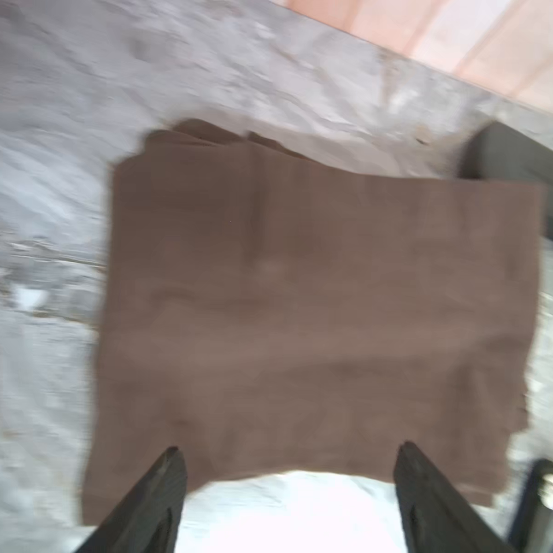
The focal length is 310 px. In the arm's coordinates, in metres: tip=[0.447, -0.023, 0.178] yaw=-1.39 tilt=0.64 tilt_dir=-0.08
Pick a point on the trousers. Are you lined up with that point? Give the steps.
Trousers: pixel (311, 311)
Going straight down, the gripper lands at: (248, 387)
Offset right in the image ≈ 0.045 m
Offset up in the image ≈ 0.053 m
Image right, in the arm's axes = (cos(yaw), sin(yaw)) = (cos(-1.39), sin(-1.39)) = (0.180, -0.984)
Image up, in the arm's axes = (-sin(yaw), cos(yaw)) = (0.984, 0.180)
Move = offset right · image right + offset up · image up = 0.045 · (0.180, -0.984) + 0.053 · (0.984, 0.180) = (0.060, -0.035) m
Goal = tip + move = (0.447, -0.023) + (0.060, -0.035) = (0.507, -0.058) m
Distance to move = √(0.060² + (-0.035)²) = 0.069 m
Lined up (within 0.02 m)? 0.069 ≥ 0.02, so no
